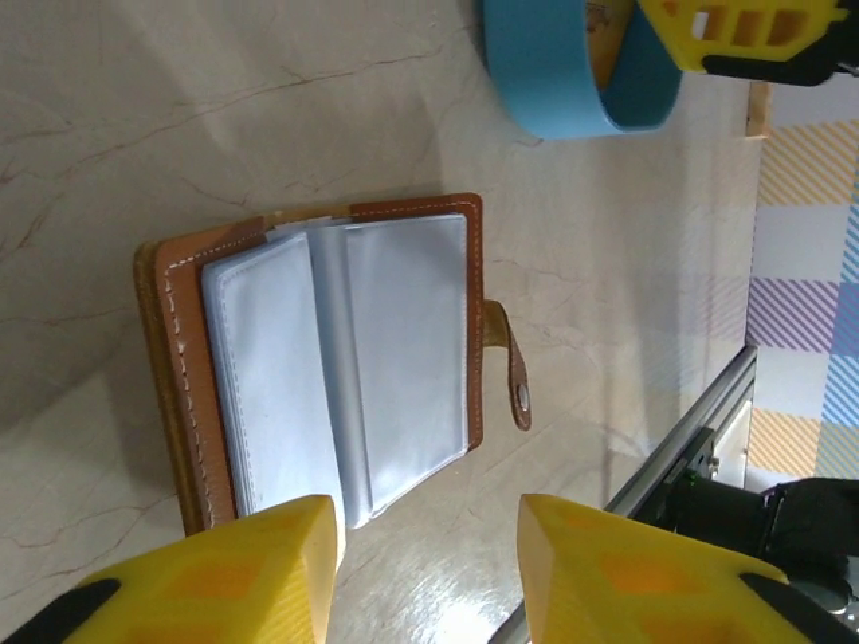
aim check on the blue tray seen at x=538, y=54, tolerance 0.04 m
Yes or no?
No.
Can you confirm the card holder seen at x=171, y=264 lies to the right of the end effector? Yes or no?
No.
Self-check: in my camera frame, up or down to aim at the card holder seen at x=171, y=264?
Up.
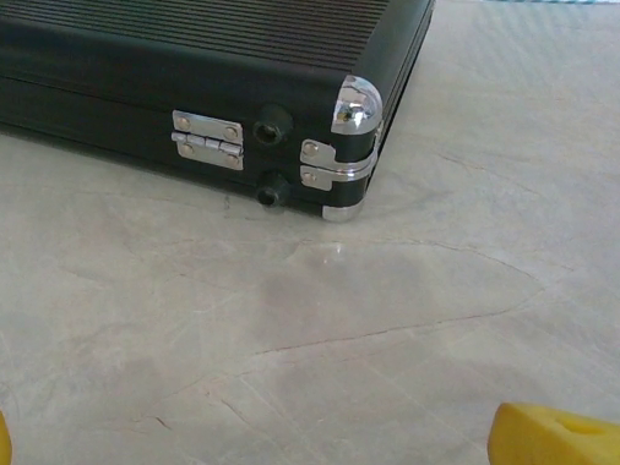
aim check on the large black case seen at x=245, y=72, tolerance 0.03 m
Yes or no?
No.
